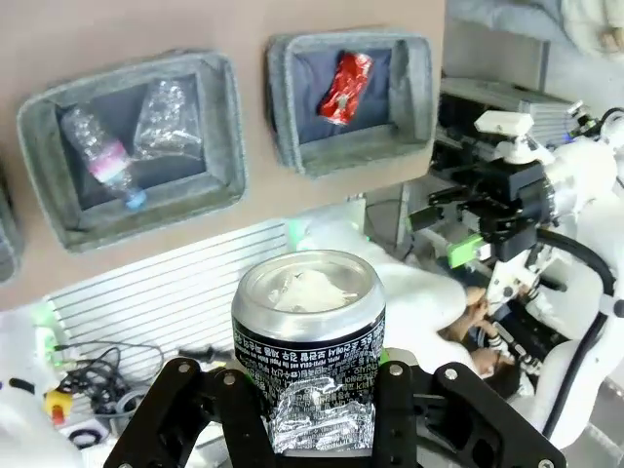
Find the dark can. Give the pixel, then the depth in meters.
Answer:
(309, 331), 0.096 meters

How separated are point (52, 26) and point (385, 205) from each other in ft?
6.820

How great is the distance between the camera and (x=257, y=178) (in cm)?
59.0

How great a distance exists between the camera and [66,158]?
0.394 meters

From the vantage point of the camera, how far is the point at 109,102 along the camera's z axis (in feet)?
1.302

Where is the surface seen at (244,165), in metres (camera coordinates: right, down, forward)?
(-0.099, -0.104, 0.484)

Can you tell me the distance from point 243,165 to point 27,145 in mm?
298

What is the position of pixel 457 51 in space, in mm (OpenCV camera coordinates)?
(884, -1162, 1850)

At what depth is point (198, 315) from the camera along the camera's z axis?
0.836m

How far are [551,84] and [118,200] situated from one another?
341.0 cm

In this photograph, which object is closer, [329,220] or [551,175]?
[551,175]

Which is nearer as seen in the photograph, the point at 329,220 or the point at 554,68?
the point at 329,220

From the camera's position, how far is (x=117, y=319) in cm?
71.1

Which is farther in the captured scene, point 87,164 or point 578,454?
point 578,454

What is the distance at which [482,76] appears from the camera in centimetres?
205.0

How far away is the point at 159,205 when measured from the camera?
50.0cm

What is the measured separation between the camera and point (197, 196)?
1.718 feet

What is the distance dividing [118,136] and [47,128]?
0.107m
